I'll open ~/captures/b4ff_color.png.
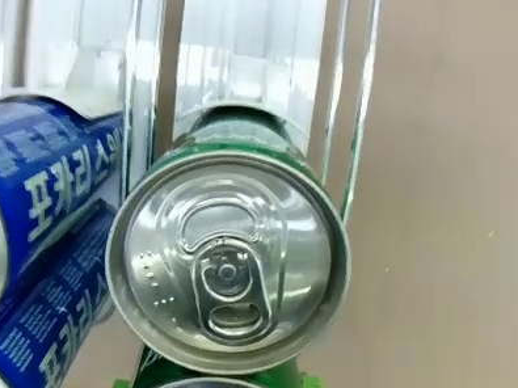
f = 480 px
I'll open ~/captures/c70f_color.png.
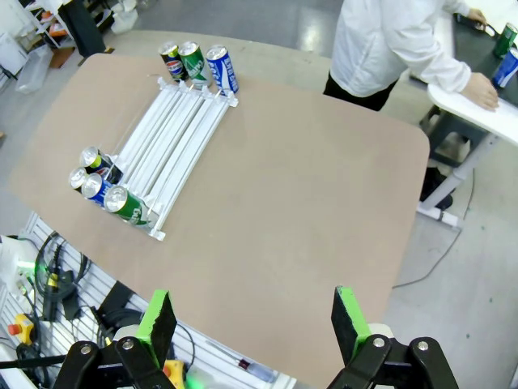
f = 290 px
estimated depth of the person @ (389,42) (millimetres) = 594
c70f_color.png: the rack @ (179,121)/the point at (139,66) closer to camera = rack @ (179,121)
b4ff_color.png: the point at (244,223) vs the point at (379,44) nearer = point at (244,223)
